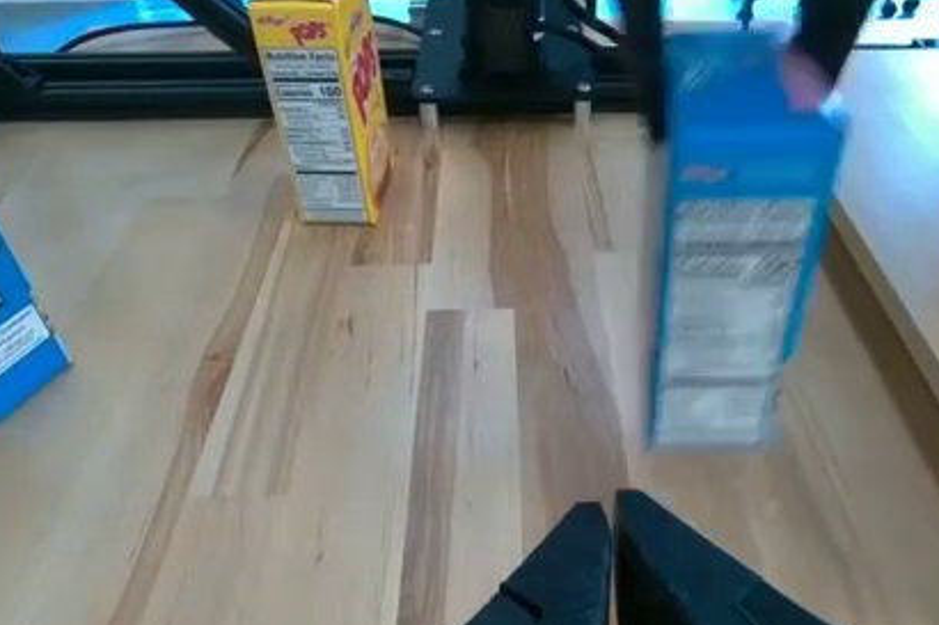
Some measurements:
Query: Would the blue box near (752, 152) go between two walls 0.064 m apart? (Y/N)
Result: Y
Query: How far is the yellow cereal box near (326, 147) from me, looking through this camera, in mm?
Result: ~396 mm
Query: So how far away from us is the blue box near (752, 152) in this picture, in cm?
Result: ~18.8 cm
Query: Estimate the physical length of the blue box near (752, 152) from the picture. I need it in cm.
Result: ~12.7 cm
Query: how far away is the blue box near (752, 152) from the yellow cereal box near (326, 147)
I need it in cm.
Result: ~27.6 cm
